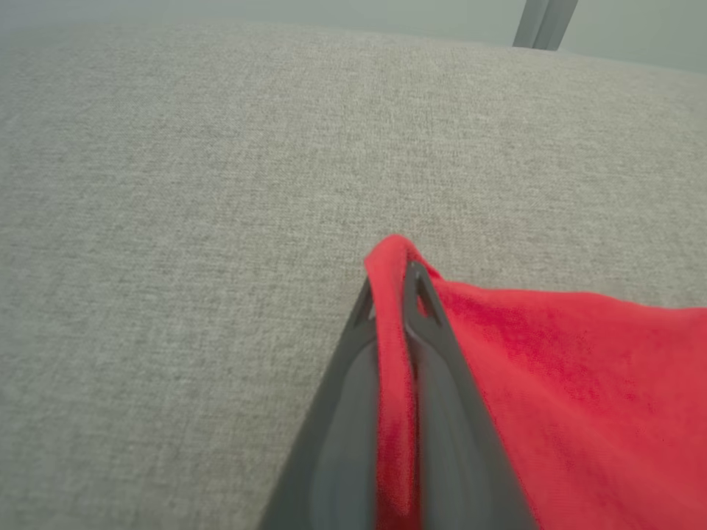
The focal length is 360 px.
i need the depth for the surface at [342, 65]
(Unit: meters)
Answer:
Approximately 0.197 m
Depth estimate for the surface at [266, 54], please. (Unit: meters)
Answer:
Approximately 0.205 m
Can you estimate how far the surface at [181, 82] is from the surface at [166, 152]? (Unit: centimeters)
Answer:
Approximately 5.9 cm
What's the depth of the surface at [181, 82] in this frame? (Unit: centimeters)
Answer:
Approximately 18.7 cm
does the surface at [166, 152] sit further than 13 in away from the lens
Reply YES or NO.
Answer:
NO
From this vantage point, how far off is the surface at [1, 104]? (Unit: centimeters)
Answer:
Approximately 18.1 cm
